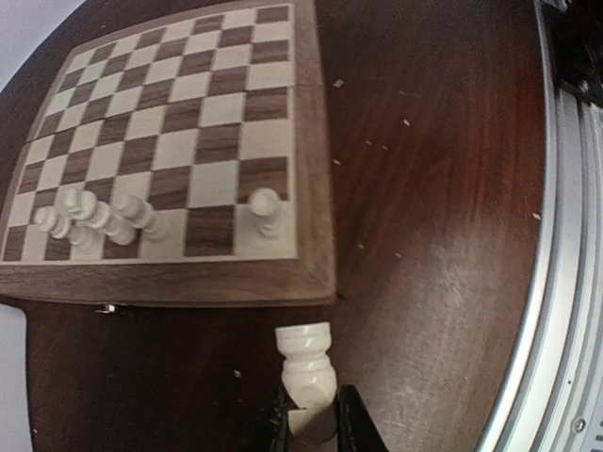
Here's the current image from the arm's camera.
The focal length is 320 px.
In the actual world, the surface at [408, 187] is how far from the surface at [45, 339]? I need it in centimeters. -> 29.6 centimeters
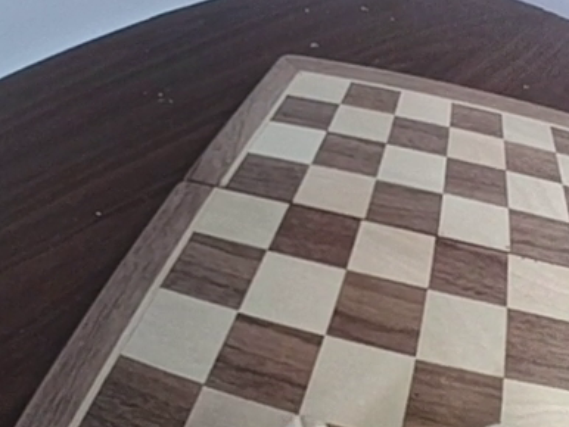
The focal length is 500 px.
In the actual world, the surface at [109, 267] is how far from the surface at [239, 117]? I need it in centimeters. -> 10.2 centimeters
